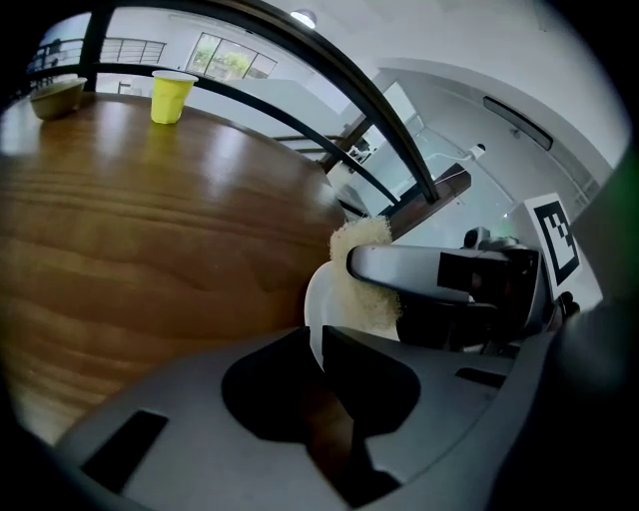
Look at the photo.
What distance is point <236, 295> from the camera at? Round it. 11 centimetres
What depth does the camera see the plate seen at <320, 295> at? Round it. 14 centimetres
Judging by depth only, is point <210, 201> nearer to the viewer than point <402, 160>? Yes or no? yes
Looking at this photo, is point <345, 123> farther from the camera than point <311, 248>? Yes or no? yes
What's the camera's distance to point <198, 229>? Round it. 11 centimetres
